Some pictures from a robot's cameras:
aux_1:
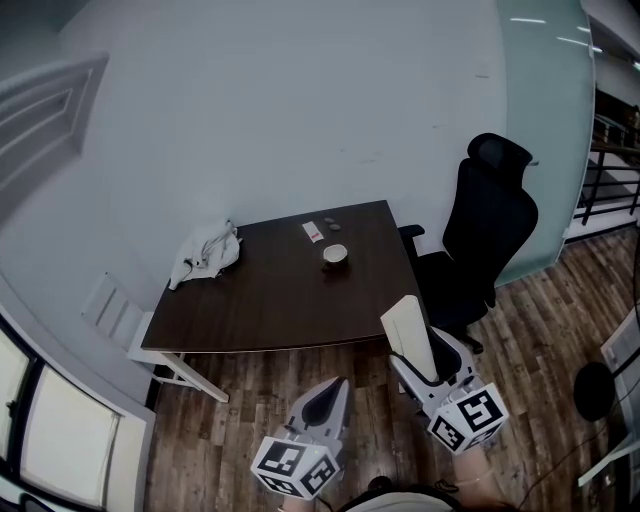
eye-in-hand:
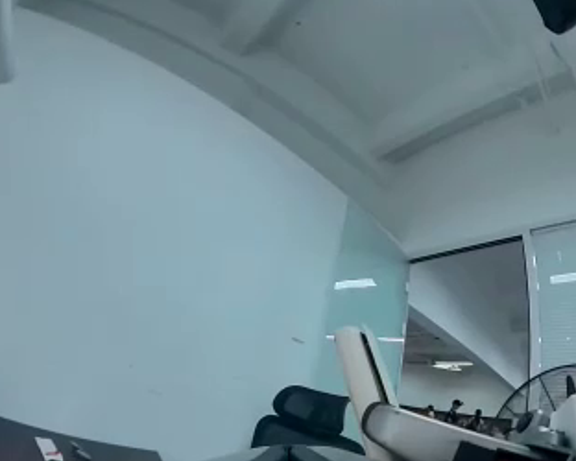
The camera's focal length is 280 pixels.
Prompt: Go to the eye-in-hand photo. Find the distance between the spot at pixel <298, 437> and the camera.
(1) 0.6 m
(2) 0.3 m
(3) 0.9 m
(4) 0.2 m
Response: 3

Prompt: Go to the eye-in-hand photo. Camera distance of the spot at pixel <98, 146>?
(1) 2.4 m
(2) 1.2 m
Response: 2

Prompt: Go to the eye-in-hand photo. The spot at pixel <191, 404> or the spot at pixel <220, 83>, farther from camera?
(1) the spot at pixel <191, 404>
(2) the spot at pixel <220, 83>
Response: 2

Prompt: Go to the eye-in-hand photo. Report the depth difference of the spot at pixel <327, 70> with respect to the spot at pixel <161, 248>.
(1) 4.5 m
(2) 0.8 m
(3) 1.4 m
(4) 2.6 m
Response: 3

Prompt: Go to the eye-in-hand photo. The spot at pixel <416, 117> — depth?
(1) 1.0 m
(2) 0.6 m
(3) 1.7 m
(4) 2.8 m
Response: 4

